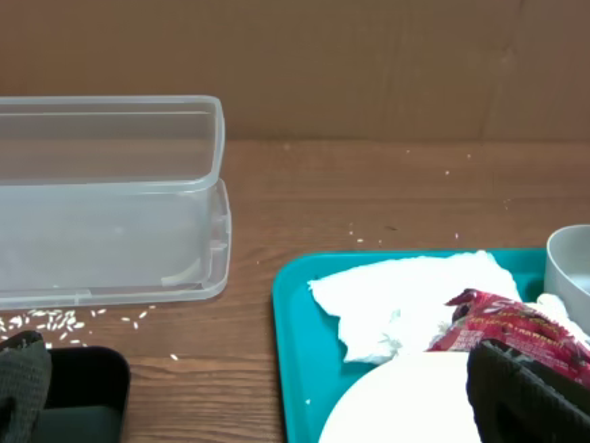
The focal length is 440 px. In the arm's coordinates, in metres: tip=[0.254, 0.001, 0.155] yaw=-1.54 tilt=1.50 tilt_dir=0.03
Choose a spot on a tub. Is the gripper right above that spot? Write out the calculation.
Tub: at (30, 199)
Where the gripper would land: below the picture
Gap right in the picture ≈ -0.147 m
Gap up in the picture ≈ 0.178 m
Picture right, in the arm's axes = (cos(yaw), sin(yaw)) = (cos(-1.54), sin(-1.54)) = (0.031, -1.000)
Picture up, in the arm's axes = (-sin(yaw), cos(yaw)) = (1.000, 0.031)
Move = gap right * picture right + gap up * picture up = -0.147 * (0.031, -1.000) + 0.178 * (1.000, 0.031) = (0.173, 0.153) m
New position = tip + move = (0.254, 0.001) + (0.173, 0.153) = (0.427, 0.154) m
Length of the move = sqrt(0.173^2 + 0.153^2) = 0.231 m
Lined up (within 0.02 m)? 0.231 >= 0.02, so no
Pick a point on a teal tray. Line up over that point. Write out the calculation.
Teal tray: at (299, 321)
Where the gripper would land: below the picture
Gap right in the picture ≈ 0.033 m
Gap up in the picture ≈ 0.167 m
Picture right, in the arm's axes = (cos(yaw), sin(yaw)) = (cos(-1.54), sin(-1.54)) = (0.031, -1.000)
Picture up, in the arm's axes = (-sin(yaw), cos(yaw)) = (1.000, 0.031)
Move = gap right * picture right + gap up * picture up = 0.033 * (0.031, -1.000) + 0.167 * (1.000, 0.031) = (0.168, -0.028) m
New position = tip + move = (0.254, 0.001) + (0.168, -0.028) = (0.422, -0.027) m
Length of the move = sqrt(0.168^2 + (-0.028)^2) = 0.170 m
Lined up before the move (within 0.02 m)? 0.170 >= 0.02, so no
